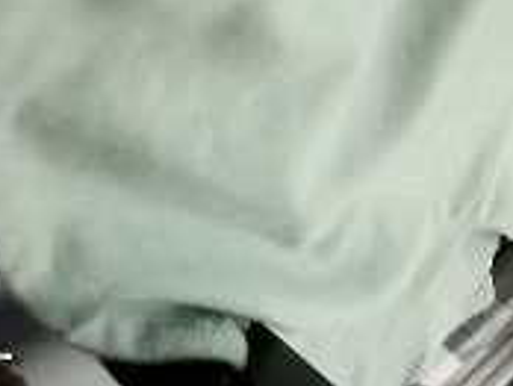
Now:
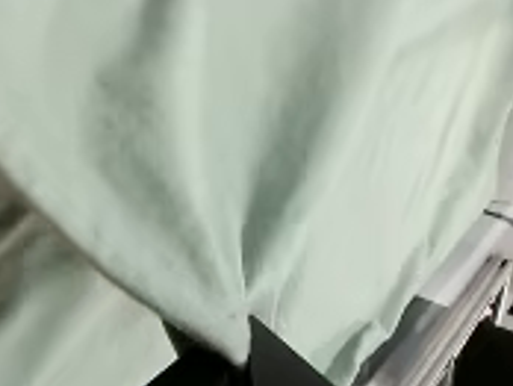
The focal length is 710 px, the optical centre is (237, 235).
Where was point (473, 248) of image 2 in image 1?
out of view
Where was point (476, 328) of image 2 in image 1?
out of view
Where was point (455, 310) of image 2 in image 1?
out of view
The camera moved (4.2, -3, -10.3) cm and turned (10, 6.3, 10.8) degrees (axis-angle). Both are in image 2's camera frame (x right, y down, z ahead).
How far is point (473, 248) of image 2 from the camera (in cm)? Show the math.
Same point in image 1: out of view, so can't triangulate
Estimated depth ≈ 81.2 cm
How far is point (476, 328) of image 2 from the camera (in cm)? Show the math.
Same point in image 1: out of view, so can't triangulate
Estimated depth ≈ 85.2 cm
